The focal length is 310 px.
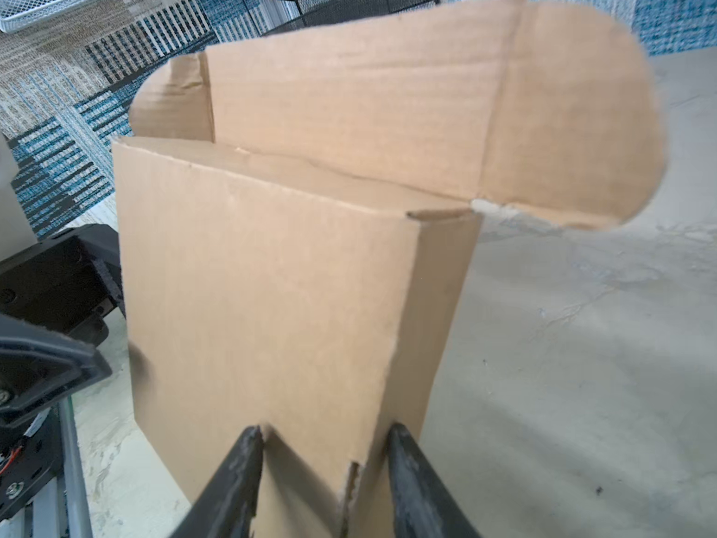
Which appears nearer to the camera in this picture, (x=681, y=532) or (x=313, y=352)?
(x=313, y=352)

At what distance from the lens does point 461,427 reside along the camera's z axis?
19.7 centimetres

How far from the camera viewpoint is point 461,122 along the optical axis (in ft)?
0.248

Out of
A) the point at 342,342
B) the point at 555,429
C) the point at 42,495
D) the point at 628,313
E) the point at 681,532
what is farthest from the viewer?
the point at 42,495

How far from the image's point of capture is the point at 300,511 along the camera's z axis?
92mm

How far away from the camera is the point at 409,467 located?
7.7 centimetres

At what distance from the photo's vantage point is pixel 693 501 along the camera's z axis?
15.2cm

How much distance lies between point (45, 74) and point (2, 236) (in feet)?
1.746

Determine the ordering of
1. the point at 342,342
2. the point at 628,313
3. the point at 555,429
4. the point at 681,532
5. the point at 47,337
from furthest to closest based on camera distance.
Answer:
the point at 628,313 → the point at 555,429 → the point at 681,532 → the point at 47,337 → the point at 342,342

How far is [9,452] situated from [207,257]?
1.321 feet

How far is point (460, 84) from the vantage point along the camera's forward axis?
74 mm

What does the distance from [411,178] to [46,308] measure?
22.2 centimetres

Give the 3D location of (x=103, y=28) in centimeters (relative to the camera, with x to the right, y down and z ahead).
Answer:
(-45.7, -40.3, 51.0)

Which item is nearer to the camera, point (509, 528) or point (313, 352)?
point (313, 352)

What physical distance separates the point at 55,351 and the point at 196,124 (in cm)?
11.4

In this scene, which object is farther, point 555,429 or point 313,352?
point 555,429

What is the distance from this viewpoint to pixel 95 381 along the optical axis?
5.22 inches

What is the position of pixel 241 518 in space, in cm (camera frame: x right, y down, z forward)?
(-2.8, 5.5, 7.1)

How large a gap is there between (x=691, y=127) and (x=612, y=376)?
25.6 centimetres

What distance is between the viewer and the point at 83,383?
0.134 m

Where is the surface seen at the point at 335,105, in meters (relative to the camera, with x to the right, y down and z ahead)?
(-0.007, -0.047, 0.096)

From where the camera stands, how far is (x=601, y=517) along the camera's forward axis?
0.155 metres

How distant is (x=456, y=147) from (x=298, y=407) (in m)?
0.075
